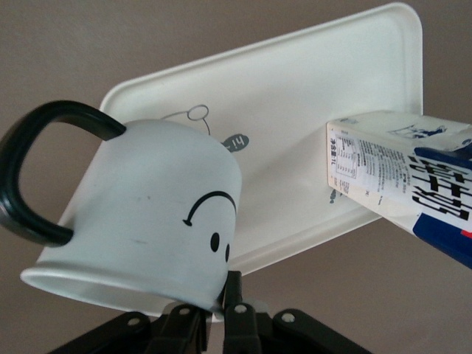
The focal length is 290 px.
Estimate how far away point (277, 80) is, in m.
0.260
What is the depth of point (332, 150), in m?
0.290
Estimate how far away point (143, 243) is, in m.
0.103
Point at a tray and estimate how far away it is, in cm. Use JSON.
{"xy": [264, 97], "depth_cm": 26.2}
